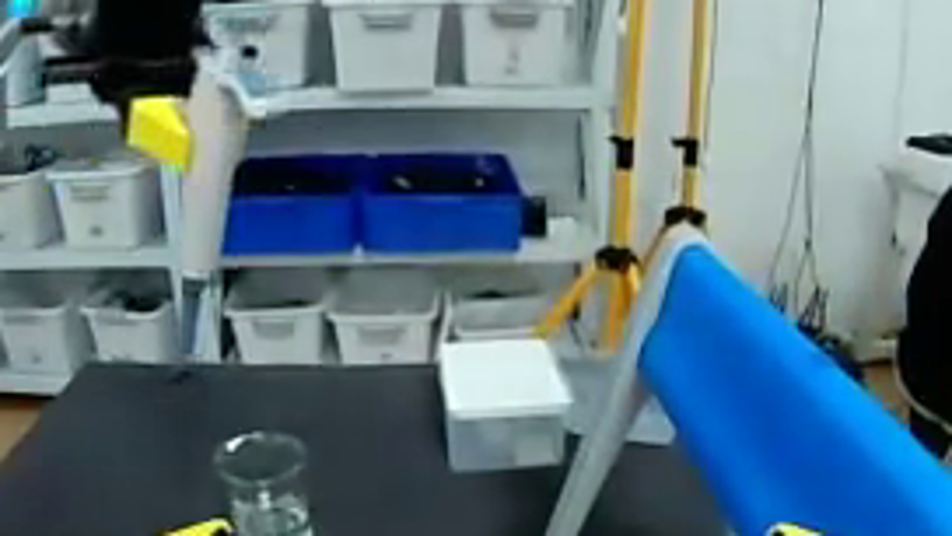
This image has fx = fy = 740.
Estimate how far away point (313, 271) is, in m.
2.267
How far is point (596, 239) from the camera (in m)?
2.064
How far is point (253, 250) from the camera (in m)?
1.868
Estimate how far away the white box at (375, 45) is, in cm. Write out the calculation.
Actual size ~ 23.9 cm
Edge pixels: (337, 45), (435, 45)
Size in pixels = 435 - 337 = 98 px
Depth = focal length * actual size / size in pixels = 740 * 23.9 / 98 = 180.5 cm
